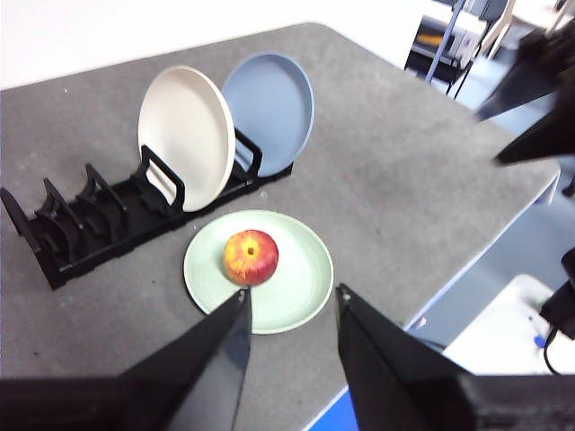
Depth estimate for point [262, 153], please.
Roughly 63.2 cm from the viewpoint.
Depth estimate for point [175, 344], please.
Roughly 9.2 cm from the viewpoint.
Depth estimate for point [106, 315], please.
Roughly 49.4 cm from the viewpoint.
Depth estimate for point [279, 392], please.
Roughly 46.5 cm from the viewpoint.
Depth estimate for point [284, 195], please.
Roughly 68.1 cm from the viewpoint.
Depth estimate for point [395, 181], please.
Roughly 74.8 cm from the viewpoint.
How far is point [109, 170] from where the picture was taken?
It's roughly 65.7 cm from the lens.
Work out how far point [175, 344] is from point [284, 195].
That's roughly 59.2 cm.
